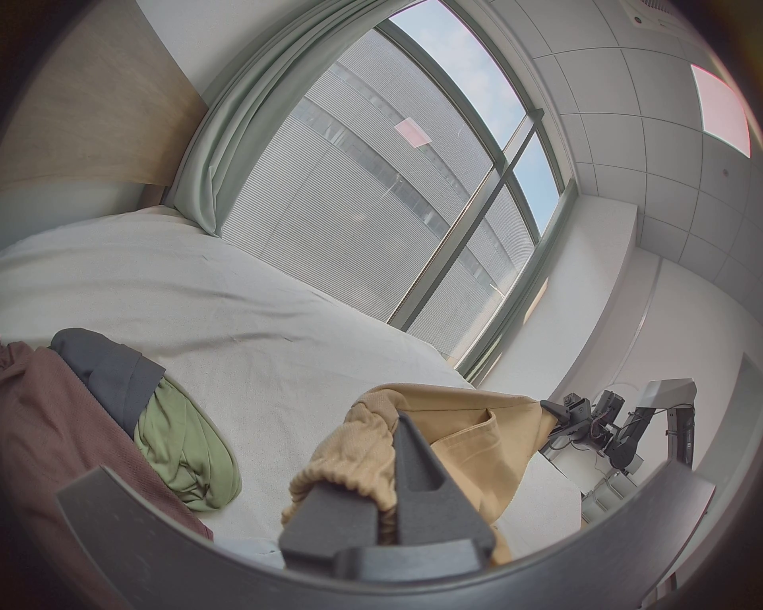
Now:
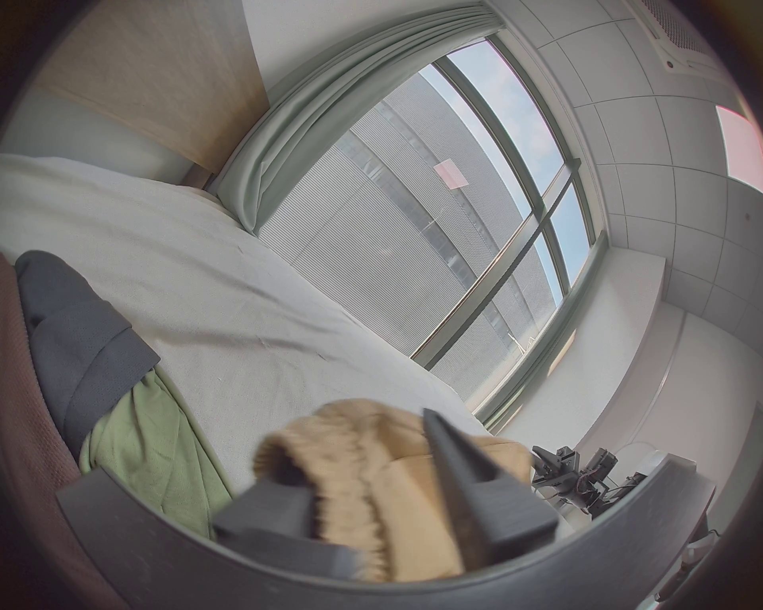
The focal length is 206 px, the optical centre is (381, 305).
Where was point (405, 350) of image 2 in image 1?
[384, 310]
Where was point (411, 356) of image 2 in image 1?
[390, 316]
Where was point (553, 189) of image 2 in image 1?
[515, 141]
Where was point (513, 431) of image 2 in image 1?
[495, 381]
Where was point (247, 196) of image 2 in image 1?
[202, 202]
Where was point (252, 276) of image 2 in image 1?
[220, 281]
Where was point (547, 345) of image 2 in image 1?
[520, 295]
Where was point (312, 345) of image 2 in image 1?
[279, 331]
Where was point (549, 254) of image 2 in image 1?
[515, 205]
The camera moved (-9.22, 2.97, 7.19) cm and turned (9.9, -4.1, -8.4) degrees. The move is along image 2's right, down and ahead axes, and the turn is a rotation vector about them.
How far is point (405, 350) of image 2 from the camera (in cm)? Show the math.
In image 1: (384, 310)
Lens distortion: small
With the camera's turn undone = (384, 310) rotated by (-9.9, 4.1, 8.4) degrees = (396, 348)
Shift in x = 396 - 405 = -9 px, too small to triangulate
Depth ~ 143.4 cm
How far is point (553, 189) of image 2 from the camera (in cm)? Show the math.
In image 1: (515, 141)
Lens distortion: too large to triangulate
Depth ~ 136.4 cm
